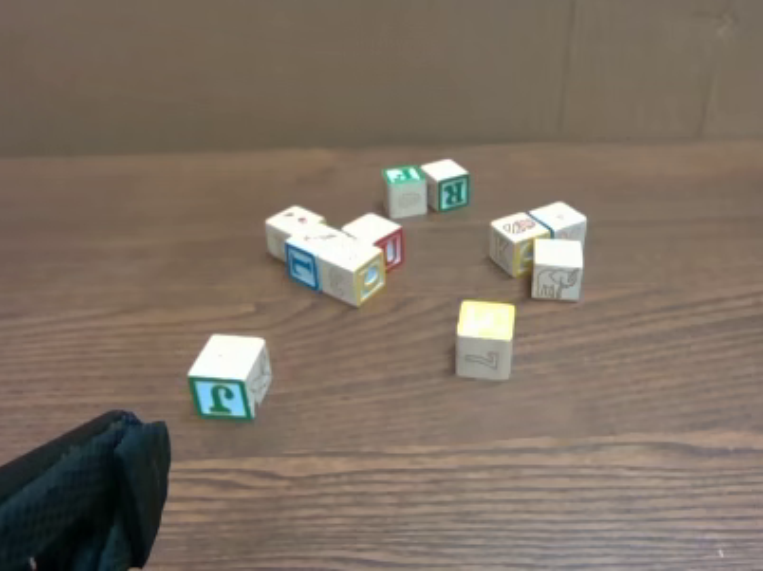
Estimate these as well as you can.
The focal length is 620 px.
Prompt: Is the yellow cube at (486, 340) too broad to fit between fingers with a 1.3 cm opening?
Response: yes

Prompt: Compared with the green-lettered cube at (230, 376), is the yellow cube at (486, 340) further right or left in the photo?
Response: right

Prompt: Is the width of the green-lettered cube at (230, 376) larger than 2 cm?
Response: yes

